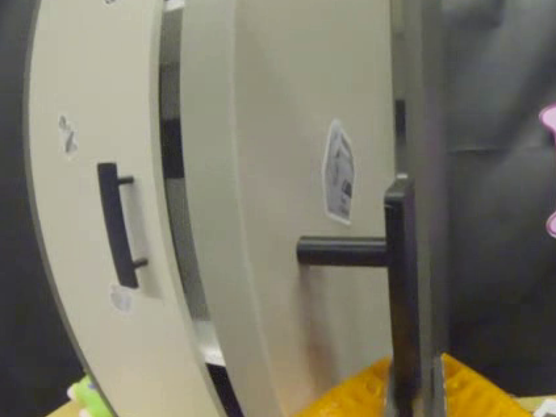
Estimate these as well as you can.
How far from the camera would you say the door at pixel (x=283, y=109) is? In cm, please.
About 12.5 cm.

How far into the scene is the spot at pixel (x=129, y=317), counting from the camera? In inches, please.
19.8 in from the camera.

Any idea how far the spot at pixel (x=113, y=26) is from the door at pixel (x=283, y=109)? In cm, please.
Around 41.7 cm.

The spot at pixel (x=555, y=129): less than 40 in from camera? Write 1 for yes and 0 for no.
1

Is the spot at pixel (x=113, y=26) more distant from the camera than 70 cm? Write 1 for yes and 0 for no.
0

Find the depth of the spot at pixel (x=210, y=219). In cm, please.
Its depth is about 10.7 cm.

